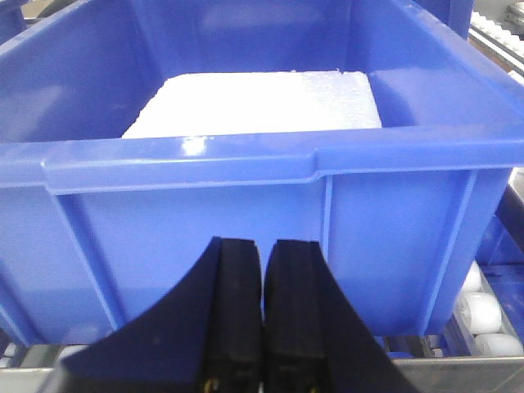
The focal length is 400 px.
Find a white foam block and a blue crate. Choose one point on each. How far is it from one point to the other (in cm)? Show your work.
White foam block: pixel (255, 101), depth ≈ 43.5 cm
Blue crate: pixel (246, 181), depth ≈ 17.7 cm
Gap in the image plane ≈ 8.4 cm
Depth gap = 43.5 − 17.7 = 25.8 cm
Straight-line distance = √(gap in the image plane² + depth gap²) = √(8.4² + 25.8²) = 27.1 cm
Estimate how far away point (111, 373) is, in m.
0.063
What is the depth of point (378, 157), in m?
0.175
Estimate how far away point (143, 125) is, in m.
0.397
